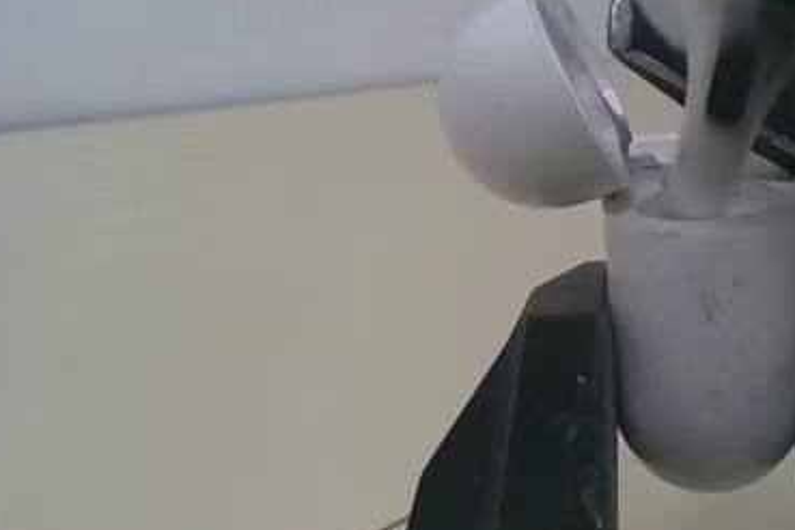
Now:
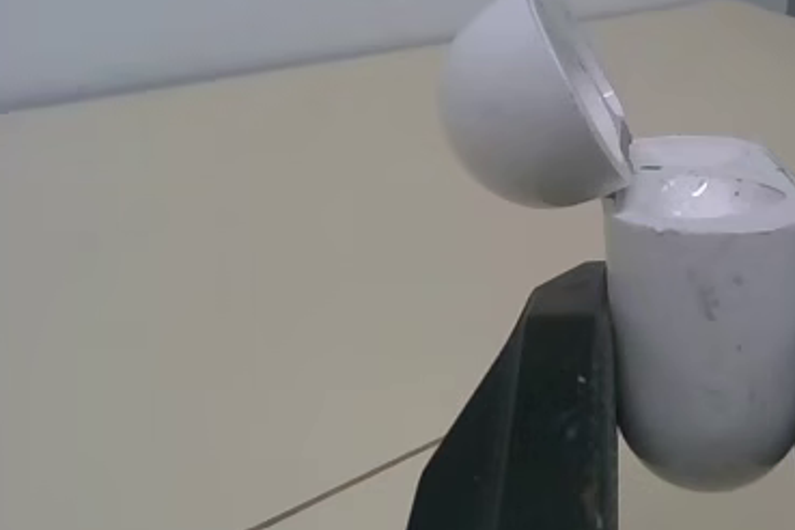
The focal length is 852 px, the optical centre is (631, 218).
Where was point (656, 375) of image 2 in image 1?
on the gripper
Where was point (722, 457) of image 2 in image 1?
on the gripper
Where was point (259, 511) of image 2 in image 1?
out of view
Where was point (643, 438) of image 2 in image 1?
on the gripper
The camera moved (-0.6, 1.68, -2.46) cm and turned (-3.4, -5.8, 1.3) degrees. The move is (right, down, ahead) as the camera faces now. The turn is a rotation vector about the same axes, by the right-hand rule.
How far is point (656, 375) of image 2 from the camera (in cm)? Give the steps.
Same point in image 1: it moves with the camera, so can't triangulate
Depth ≈ 7.7 cm
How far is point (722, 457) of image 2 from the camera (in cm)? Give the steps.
Same point in image 1: it moves with the camera, so can't triangulate
Depth ≈ 7.8 cm
